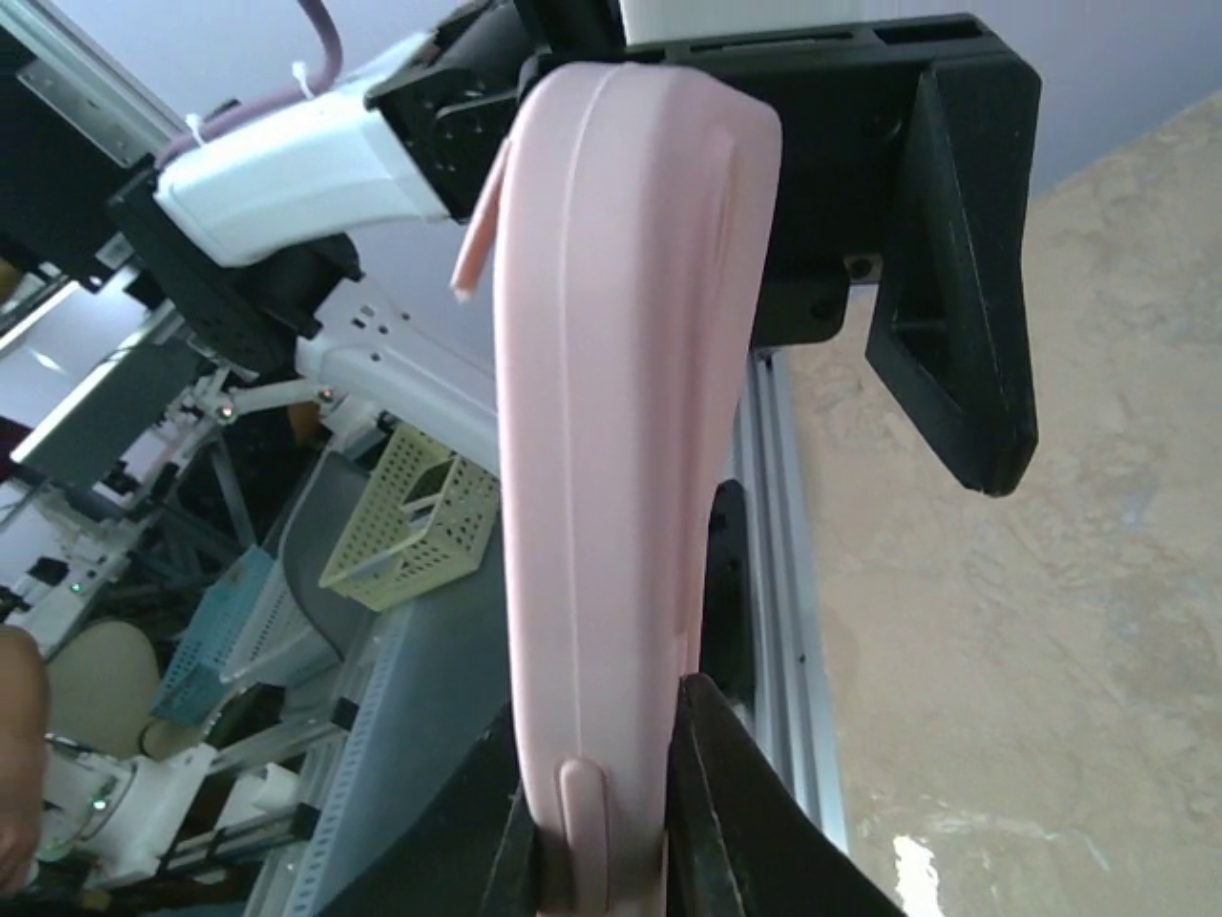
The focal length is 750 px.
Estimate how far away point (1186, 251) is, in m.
0.47
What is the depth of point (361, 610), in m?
0.97
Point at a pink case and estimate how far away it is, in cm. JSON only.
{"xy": [631, 191], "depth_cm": 4.6}
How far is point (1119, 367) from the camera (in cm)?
44.9
